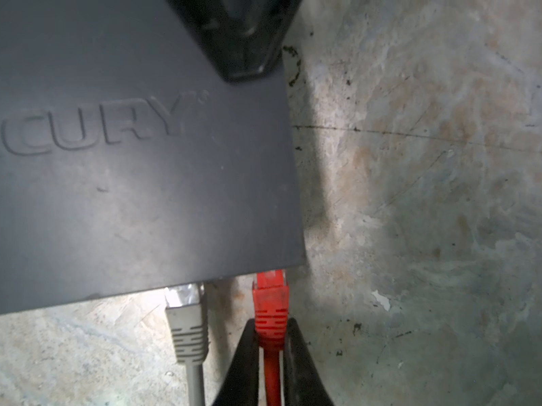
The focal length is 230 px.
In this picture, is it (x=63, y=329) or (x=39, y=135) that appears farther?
(x=63, y=329)

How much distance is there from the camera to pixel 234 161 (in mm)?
77

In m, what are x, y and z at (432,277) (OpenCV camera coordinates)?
(0.076, 0.033, 0.108)

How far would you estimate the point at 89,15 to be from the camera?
0.070 metres

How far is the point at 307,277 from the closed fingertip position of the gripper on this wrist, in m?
0.027

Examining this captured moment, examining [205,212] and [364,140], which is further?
[364,140]

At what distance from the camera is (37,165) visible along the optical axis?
72 mm

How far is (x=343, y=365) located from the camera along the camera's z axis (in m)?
0.108

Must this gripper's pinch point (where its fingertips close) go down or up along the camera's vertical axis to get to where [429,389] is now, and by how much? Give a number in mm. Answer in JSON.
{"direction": "down", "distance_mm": 36}

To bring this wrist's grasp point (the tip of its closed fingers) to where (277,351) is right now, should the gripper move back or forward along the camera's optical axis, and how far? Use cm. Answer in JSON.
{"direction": "back", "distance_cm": 1.8}

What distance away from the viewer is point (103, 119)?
7.3cm

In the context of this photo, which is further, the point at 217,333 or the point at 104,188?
the point at 217,333

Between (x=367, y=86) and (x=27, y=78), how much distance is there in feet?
0.397

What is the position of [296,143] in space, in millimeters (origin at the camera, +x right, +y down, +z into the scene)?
(11, -24, 99)

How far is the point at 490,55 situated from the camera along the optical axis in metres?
0.102

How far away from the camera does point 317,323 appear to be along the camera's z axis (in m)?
0.106

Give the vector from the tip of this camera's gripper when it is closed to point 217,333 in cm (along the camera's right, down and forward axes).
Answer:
(-2.2, 0.5, 0.8)

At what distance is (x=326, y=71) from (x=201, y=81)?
0.054 meters

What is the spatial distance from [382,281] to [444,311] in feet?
0.114

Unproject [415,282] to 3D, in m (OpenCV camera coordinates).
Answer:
(0.067, 0.035, 0.108)

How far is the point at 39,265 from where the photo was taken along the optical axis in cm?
7.4

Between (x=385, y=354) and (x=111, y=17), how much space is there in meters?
0.165

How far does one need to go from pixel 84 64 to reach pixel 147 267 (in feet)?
0.208

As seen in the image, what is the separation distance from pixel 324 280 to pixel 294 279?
1.3 centimetres

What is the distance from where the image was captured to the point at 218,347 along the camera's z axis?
103mm
